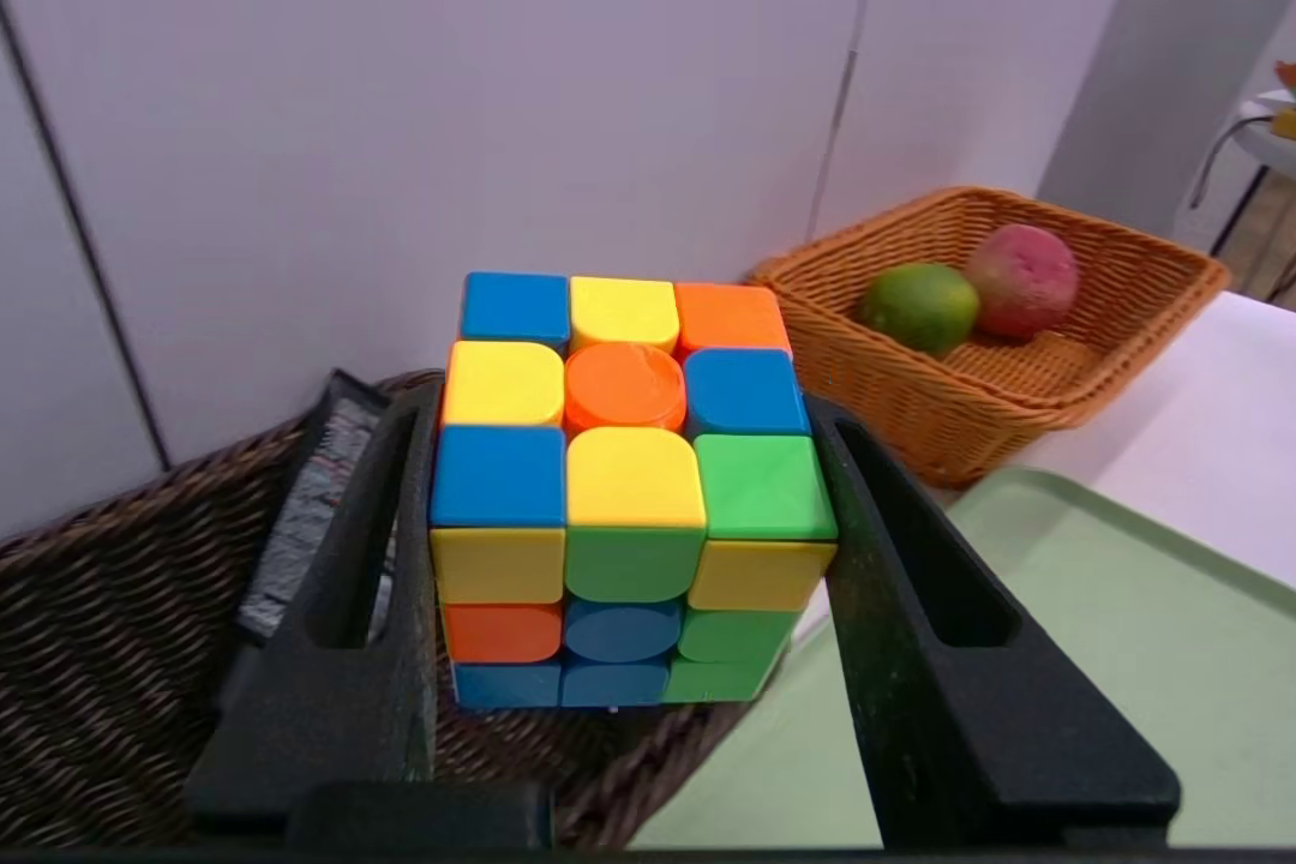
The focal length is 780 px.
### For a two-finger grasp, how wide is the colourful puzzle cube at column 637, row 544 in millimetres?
59 millimeters

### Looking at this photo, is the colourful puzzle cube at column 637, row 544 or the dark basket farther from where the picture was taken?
the dark basket

